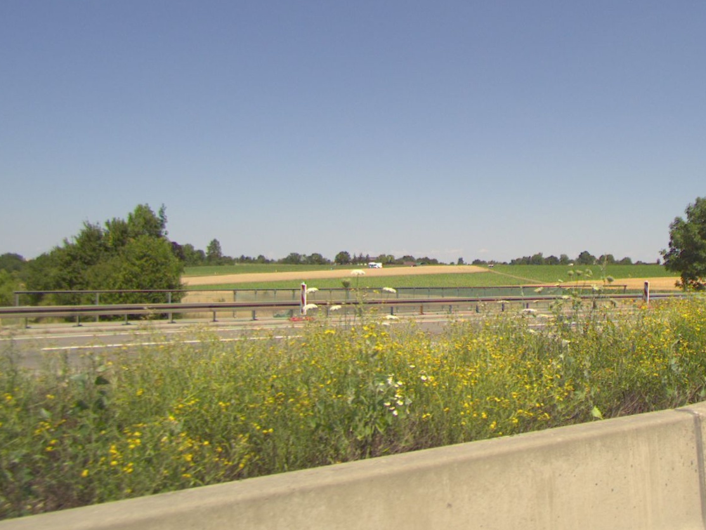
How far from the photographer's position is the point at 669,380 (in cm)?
317

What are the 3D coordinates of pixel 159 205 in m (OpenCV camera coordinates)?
(-11.42, -3.44, 40.25)

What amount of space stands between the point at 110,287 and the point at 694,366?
34550 mm

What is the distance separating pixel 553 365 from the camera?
369 cm

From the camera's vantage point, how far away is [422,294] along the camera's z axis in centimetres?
2500

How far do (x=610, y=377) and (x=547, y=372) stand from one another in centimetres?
76

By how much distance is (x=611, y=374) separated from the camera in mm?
3214

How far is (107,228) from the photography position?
42.7 meters

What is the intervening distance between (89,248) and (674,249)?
36.8m

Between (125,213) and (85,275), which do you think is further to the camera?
(125,213)

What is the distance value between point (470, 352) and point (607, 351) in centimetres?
127

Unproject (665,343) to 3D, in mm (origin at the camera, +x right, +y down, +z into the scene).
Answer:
(1958, 477, 3675)

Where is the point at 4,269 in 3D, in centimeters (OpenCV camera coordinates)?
(-3999, 45, 8096)

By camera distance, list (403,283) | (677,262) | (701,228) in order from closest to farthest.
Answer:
1. (403,283)
2. (701,228)
3. (677,262)

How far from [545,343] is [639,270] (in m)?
28.4

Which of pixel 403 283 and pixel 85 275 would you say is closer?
pixel 403 283

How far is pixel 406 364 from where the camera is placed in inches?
110

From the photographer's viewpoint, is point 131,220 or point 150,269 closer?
point 150,269

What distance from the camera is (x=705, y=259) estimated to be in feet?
115

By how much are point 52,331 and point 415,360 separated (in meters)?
18.5

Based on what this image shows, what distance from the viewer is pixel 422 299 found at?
2505cm

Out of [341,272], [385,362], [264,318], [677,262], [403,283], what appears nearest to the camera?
[385,362]

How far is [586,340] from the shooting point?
13.6 ft
